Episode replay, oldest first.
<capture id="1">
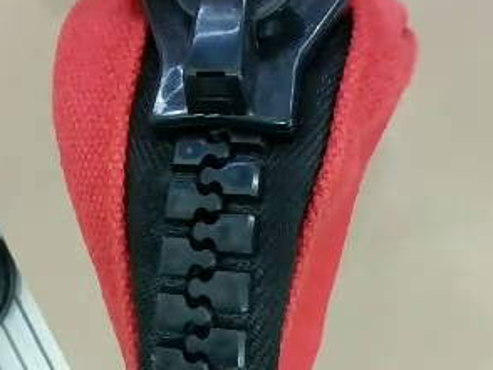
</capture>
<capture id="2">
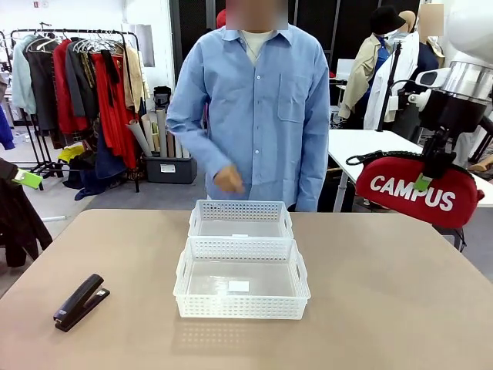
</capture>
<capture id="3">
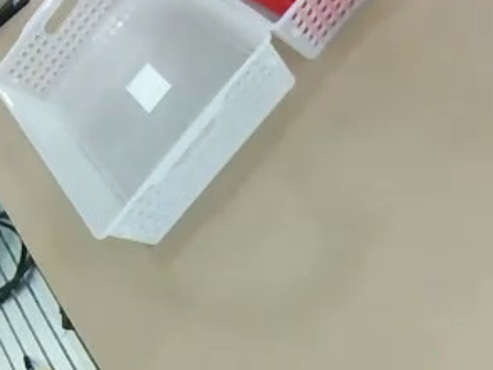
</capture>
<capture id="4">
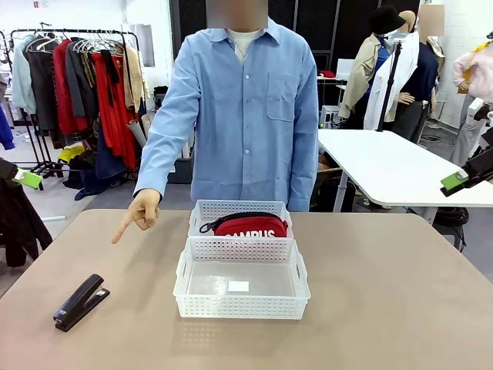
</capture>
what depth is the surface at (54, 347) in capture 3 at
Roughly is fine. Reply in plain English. It's 0.75 m away.
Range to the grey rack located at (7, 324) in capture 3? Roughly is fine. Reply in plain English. Somewhere near 0.81 m.
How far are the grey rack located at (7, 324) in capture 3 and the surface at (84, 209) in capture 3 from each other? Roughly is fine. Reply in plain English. Approximately 0.41 m.
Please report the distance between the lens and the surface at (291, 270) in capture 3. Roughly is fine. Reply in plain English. That's 0.47 m.
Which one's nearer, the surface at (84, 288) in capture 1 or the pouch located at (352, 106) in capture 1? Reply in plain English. The pouch located at (352, 106) in capture 1, it seems.
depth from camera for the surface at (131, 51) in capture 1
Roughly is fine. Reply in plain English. 0.09 m from the camera.
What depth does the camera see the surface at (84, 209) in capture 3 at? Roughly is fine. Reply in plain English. About 0.50 m.
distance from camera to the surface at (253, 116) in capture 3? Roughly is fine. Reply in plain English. I'd say 0.51 m.
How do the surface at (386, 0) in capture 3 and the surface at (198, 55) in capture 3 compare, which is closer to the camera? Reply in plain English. That would be the surface at (386, 0) in capture 3.
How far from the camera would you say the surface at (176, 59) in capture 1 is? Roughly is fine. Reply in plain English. The camera is 0.08 m from the surface at (176, 59) in capture 1.
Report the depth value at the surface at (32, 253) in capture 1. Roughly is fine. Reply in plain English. That's 0.46 m.
